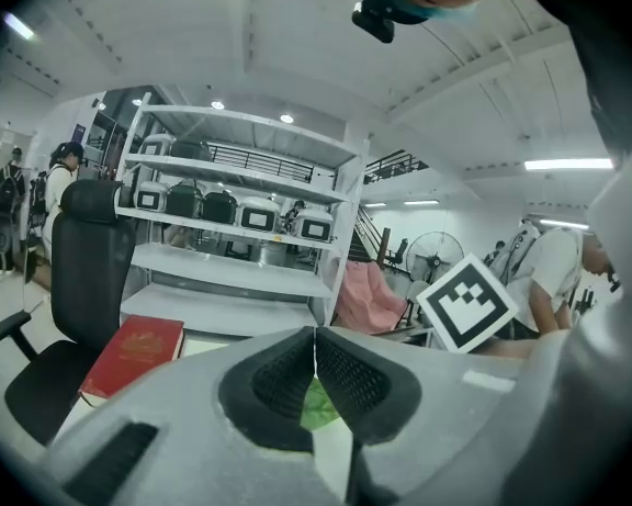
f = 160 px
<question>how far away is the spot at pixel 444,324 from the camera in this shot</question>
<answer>The spot at pixel 444,324 sits about 11.8 centimeters away.</answer>
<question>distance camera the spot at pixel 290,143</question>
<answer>About 133.8 centimeters.</answer>
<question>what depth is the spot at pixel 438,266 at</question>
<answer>The spot at pixel 438,266 sits about 202.7 centimeters away.</answer>
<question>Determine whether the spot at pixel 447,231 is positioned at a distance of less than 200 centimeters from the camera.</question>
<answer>No.</answer>
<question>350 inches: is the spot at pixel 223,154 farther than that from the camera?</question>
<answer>No.</answer>
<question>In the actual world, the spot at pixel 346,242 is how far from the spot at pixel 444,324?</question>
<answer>The distance is about 131.9 centimeters.</answer>
